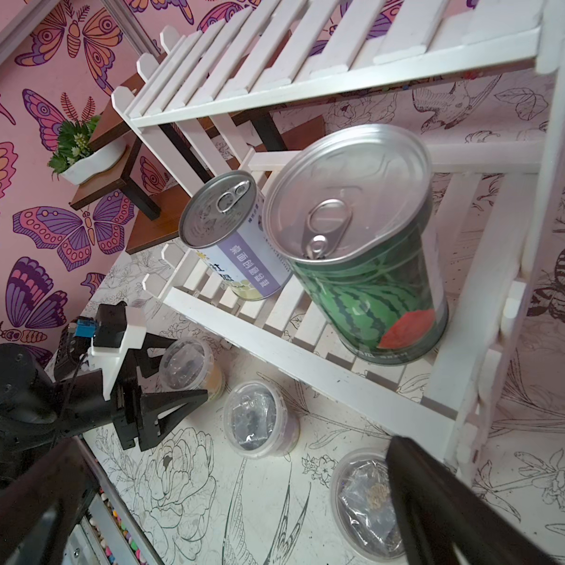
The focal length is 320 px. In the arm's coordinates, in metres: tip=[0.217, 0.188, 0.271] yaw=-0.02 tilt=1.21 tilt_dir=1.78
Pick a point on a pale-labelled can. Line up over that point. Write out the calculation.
Pale-labelled can: pixel (220, 228)
Where the gripper would land: (382, 516)
Error right in the image ≈ -0.044 m
Error up in the image ≈ 0.161 m
Image right, in the arm's axes = (cos(yaw), sin(yaw)) = (cos(-0.02), sin(-0.02)) = (1.000, -0.020)
Image up, in the arm's axes = (-sin(yaw), cos(yaw)) = (0.020, 1.000)
Move = error right × image right + error up × image up = -0.044 × (1.000, -0.020) + 0.161 × (0.020, 1.000) = (-0.041, 0.162) m
New position = tip + move = (0.217, 0.188) + (-0.041, 0.162) = (0.176, 0.350) m
Distance to move = √((-0.041)² + 0.162²) = 0.167 m
Lined up before the move (within 0.02 m)? 0.167 ≥ 0.02, so no
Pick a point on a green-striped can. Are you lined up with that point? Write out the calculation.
Green-striped can: pixel (348, 222)
Where the gripper would land: (382, 516)
Error right in the image ≈ 0.047 m, after correcting for the viewing angle (in raw pixels, the point is left of the landing spot)
Error up in the image ≈ 0.082 m
Image right, in the arm's axes = (cos(yaw), sin(yaw)) = (cos(-0.02), sin(-0.02)) = (1.000, -0.020)
Image up, in the arm's axes = (-sin(yaw), cos(yaw)) = (0.020, 1.000)
Move = error right × image right + error up × image up = 0.047 × (1.000, -0.020) + 0.082 × (0.020, 1.000) = (0.049, 0.081) m
New position = tip + move = (0.217, 0.188) + (0.049, 0.081) = (0.266, 0.269) m
Distance to move = √(0.049² + 0.081²) = 0.095 m
Lined up (within 0.02 m)? 0.095 ≥ 0.02, so no
